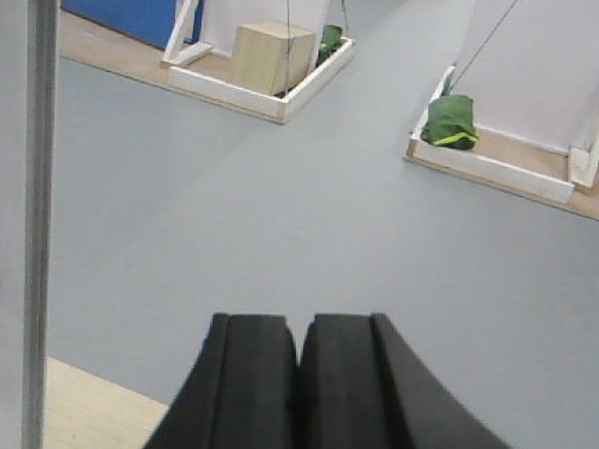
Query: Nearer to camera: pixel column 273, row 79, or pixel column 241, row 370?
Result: Pixel column 241, row 370
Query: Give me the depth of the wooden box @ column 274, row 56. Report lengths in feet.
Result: Around 8.7 ft
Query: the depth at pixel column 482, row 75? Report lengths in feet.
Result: Around 9.7 ft
